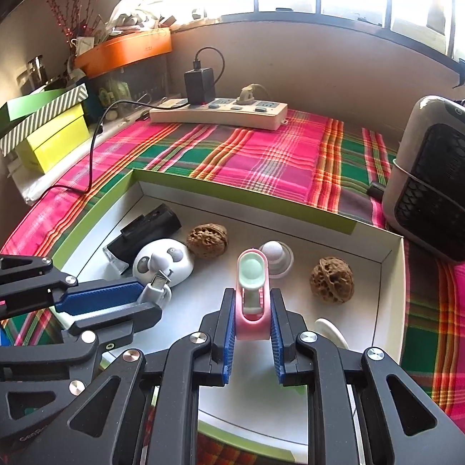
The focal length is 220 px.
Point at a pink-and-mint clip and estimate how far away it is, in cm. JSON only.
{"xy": [252, 286], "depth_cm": 11.1}
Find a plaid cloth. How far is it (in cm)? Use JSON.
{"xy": [312, 157], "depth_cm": 25.6}
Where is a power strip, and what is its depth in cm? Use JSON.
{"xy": [260, 115], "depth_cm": 29.0}
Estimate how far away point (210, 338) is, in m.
0.079
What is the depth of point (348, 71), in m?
0.307
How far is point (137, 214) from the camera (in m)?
0.195
